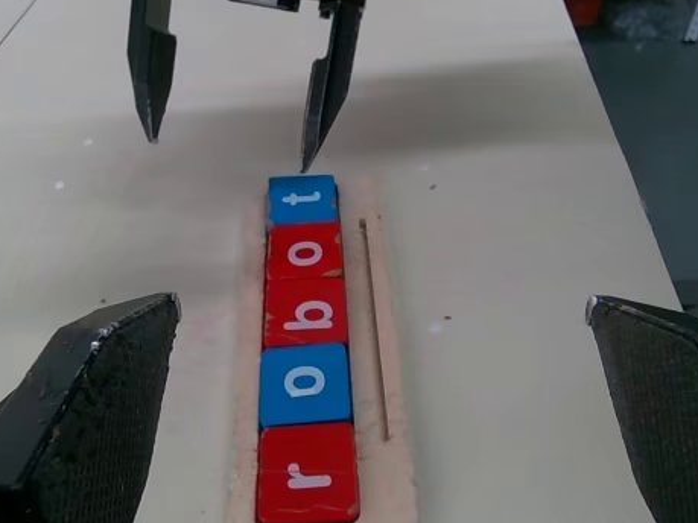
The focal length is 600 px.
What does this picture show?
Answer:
A row of red and blue lettered blocks spelling "robot" sits in a narrow wooden holder on a pale surface, with dark gripper parts around it.
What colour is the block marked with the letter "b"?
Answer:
The block marked "b" is red.
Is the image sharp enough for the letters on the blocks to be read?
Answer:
Yes, the letters on the blocks are clear enough to read.
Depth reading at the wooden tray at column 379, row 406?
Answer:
It's roughly 20.4 centimeters from the lens.
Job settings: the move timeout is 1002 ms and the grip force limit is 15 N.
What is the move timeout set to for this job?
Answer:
The move timeout is set to 1002 ms.
